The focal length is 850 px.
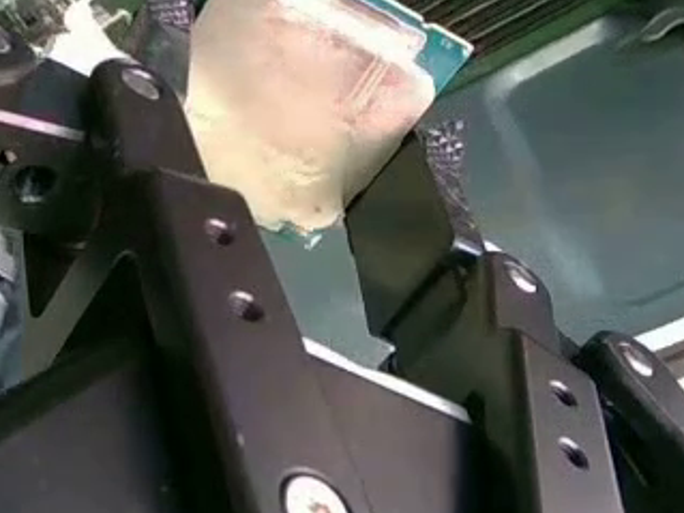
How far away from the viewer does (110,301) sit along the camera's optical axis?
9.0 centimetres

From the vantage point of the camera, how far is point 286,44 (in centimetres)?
13.5

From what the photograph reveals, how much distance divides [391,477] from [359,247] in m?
0.075

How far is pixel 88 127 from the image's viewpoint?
102 mm

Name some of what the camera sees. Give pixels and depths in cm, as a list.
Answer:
- cpu [311,91]: 14.2 cm

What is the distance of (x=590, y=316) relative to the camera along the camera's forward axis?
238 millimetres

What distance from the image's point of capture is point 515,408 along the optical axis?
3.68 inches

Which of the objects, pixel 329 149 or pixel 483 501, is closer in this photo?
pixel 483 501

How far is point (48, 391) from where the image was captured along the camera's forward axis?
0.223 feet

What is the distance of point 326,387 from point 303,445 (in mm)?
18

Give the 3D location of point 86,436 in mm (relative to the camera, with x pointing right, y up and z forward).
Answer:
(-20, -14, 66)

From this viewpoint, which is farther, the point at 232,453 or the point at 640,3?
the point at 640,3

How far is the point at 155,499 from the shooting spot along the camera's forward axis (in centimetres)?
6.6

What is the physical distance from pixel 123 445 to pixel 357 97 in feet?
0.291

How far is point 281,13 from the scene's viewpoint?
0.433 ft

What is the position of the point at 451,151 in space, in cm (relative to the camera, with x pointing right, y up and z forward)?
(1.9, 1.9, 15.3)

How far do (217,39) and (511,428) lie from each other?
0.077 m

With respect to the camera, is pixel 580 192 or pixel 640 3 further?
pixel 640 3
